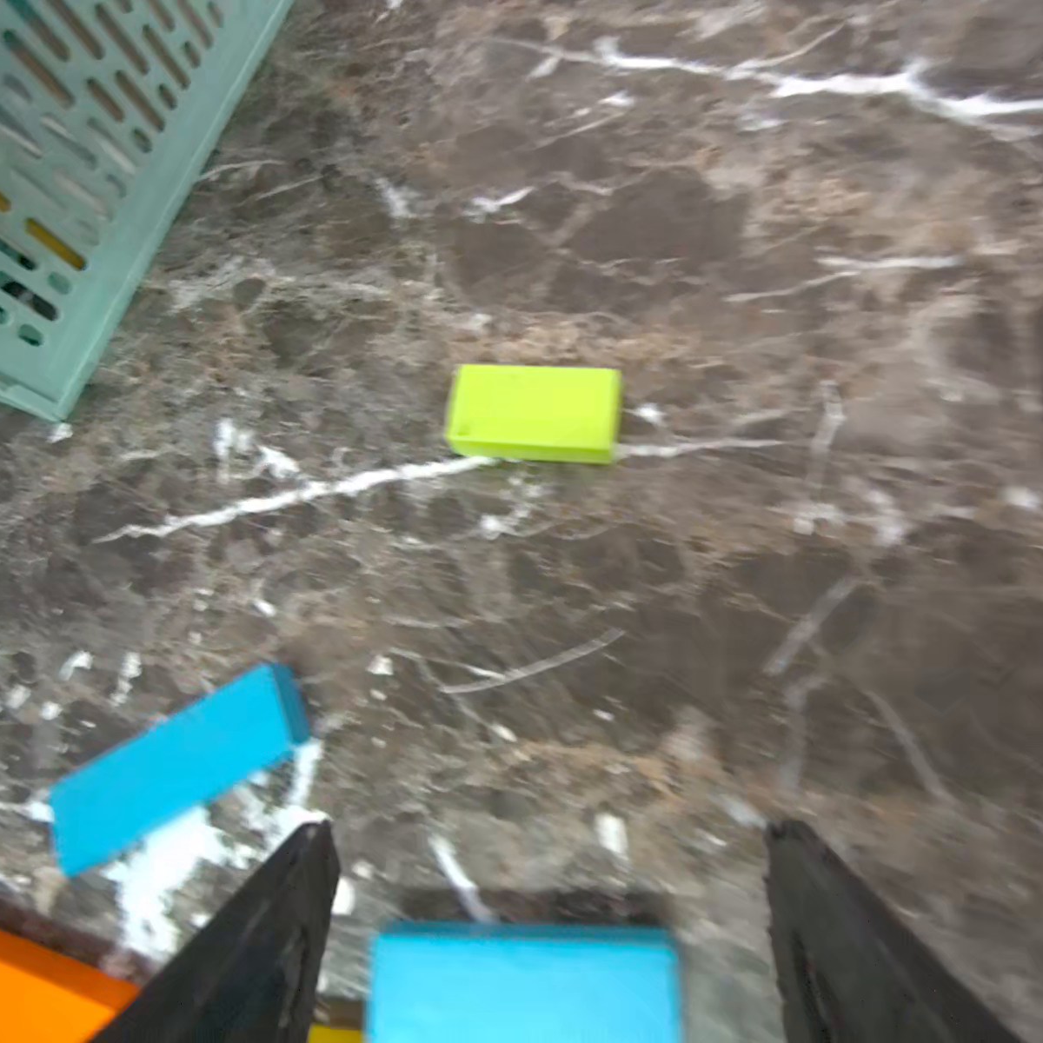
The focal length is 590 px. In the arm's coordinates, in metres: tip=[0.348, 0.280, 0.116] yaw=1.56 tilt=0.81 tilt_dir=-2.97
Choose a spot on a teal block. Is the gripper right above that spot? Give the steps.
Teal block: at (523, 979)
Spot straight below the gripper: (606, 799)
Gap right in the picture ≈ -0.024 m
Gap up in the picture ≈ -0.044 m
Picture right, in the arm's axes = (cos(yaw), sin(yaw)) = (cos(1.56), sin(1.56)) = (0.011, 1.000)
Picture up, in the arm's axes = (-sin(yaw), cos(yaw)) = (-1.000, 0.011)
Move = gap right · picture right + gap up · picture up = -0.024 · (0.011, 1.000) + (-0.044) · (-1.000, 0.011) = (0.044, -0.024) m
Target = tip + move = (0.348, 0.280) + (0.044, -0.024) = (0.392, 0.256) m
Distance to move = √(0.044² + (-0.024)²) = 0.050 m
Lined up (within 0.02 m)? 0.050 ≥ 0.02, so no
